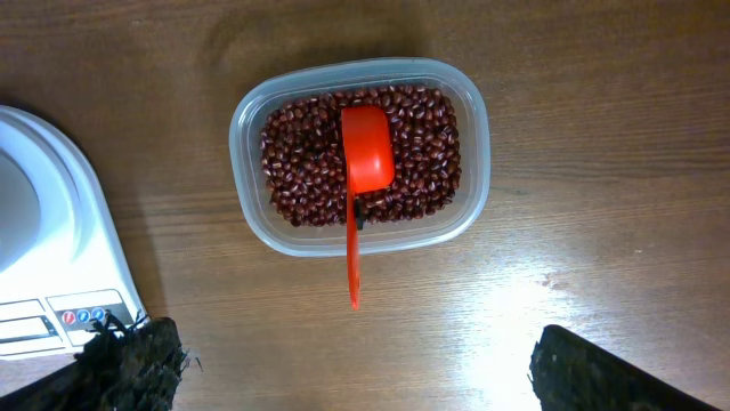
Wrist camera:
**Question:** Does the hand's line of travel pass the red-orange plastic scoop at a distance of 3 cm or less? Yes or no?
**Answer:** Yes

**Question:** How far should the end effector advance along its axis to be level with the white digital scale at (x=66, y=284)?
**Answer:** 18.5 cm

**Question:** How much more forward travel do the fingers need to be level with the red-orange plastic scoop?
**Answer:** 15.8 cm

**Question:** Looking at the image, how far left or right of the fingertips is the white digital scale?
**Answer:** Left 25.5 cm

